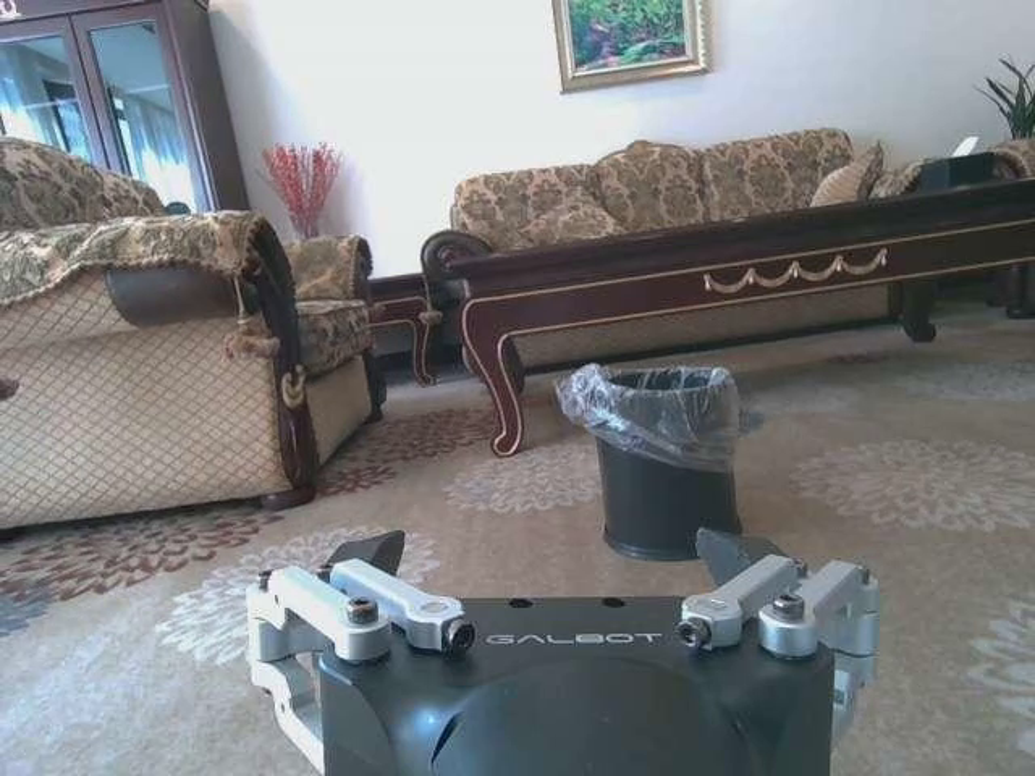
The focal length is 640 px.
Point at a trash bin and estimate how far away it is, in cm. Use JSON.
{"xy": [663, 424], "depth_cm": 93.7}
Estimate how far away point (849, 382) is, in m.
1.884
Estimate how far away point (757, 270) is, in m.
1.575
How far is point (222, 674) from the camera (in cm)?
84.3
